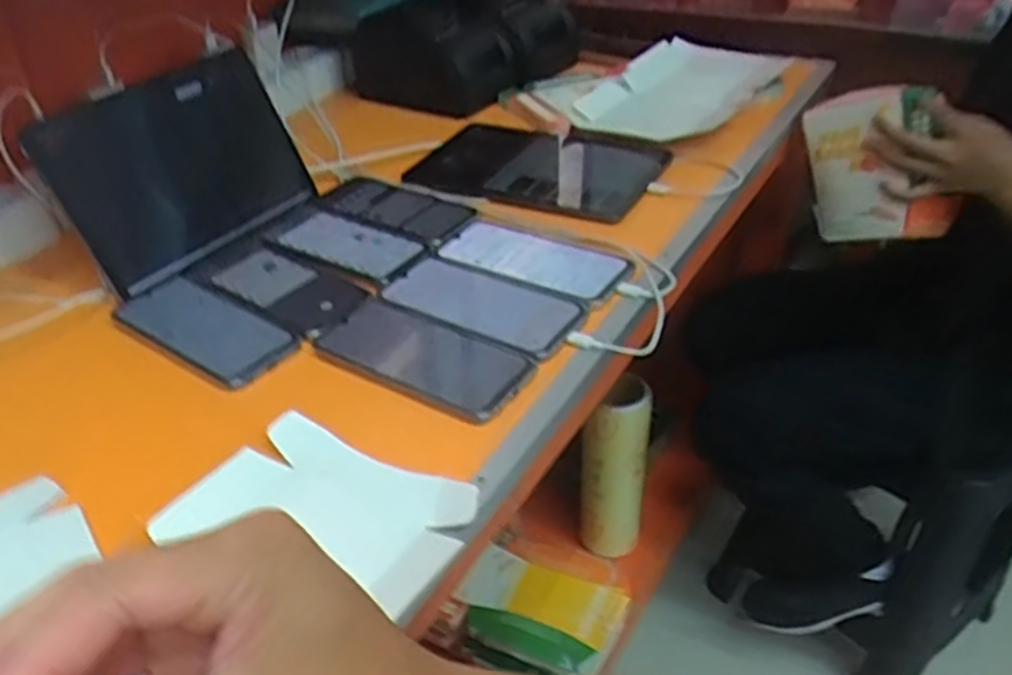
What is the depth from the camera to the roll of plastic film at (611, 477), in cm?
122.1
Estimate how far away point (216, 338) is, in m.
0.656
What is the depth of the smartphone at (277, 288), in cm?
70.2
